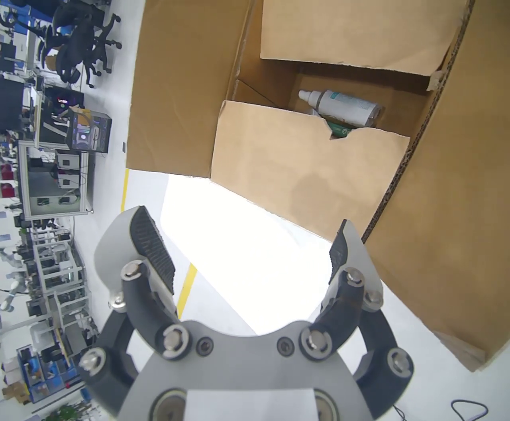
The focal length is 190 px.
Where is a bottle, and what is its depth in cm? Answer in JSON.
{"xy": [342, 106], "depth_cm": 29.9}
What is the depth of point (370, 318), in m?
0.08
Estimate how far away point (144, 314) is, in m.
0.07
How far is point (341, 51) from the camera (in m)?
0.21
